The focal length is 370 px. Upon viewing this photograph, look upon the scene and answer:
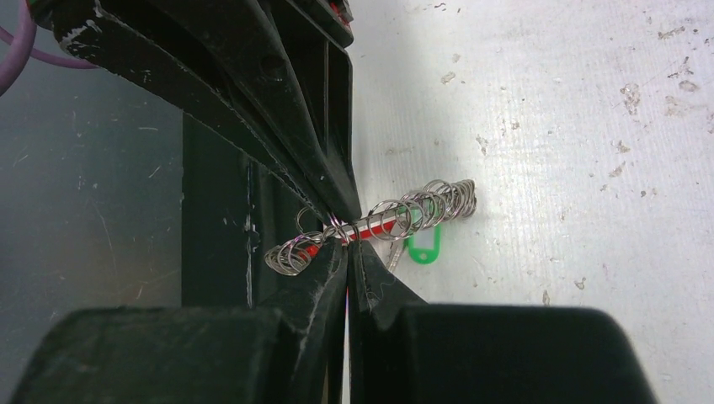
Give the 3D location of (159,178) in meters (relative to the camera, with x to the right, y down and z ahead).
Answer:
(-0.186, -0.021, 0.347)

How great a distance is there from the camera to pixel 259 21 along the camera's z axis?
0.105m

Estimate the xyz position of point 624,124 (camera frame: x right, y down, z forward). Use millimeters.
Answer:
(181, -51, 243)

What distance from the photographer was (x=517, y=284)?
0.249m

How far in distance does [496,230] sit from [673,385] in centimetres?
13.5

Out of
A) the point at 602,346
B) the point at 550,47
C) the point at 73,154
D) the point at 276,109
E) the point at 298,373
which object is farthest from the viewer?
the point at 73,154

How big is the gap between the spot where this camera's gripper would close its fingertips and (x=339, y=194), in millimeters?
22

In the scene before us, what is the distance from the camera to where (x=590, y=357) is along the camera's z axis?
0.102ft

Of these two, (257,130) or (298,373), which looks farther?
(257,130)

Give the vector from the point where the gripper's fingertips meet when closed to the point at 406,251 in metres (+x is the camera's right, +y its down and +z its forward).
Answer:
(0.042, 0.019, 0.124)

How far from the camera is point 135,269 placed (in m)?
0.342

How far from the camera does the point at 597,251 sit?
23.8cm

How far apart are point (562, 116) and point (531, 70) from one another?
41 millimetres

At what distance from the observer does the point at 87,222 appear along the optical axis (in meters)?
0.366

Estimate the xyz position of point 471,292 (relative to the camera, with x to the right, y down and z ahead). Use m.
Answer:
(0.082, 0.064, 0.257)

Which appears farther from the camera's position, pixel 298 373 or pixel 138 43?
pixel 138 43

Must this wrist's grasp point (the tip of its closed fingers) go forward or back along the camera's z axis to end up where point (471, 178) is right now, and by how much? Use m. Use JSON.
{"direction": "forward", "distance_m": 0.117}

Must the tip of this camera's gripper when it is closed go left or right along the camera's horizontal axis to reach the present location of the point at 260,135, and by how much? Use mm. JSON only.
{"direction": "left", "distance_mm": 32}

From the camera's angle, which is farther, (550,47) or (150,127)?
(150,127)

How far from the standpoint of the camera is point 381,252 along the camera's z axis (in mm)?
278

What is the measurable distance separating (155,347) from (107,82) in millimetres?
451

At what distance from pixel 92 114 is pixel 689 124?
51.9 cm

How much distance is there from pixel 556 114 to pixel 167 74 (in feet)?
0.809

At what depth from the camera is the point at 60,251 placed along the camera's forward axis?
37.2 centimetres

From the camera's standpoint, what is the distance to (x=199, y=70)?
0.387 ft

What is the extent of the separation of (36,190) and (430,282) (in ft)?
1.402

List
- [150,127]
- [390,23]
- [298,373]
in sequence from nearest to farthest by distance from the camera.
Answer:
[298,373] < [390,23] < [150,127]
